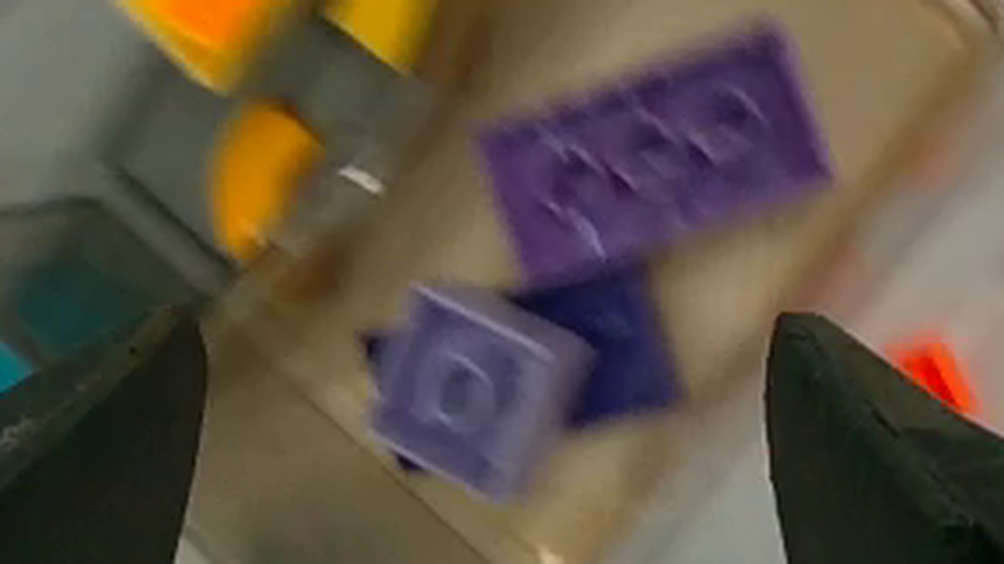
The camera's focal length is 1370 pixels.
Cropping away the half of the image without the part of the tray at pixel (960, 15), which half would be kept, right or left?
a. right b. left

a

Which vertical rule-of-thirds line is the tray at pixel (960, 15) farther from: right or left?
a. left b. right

a

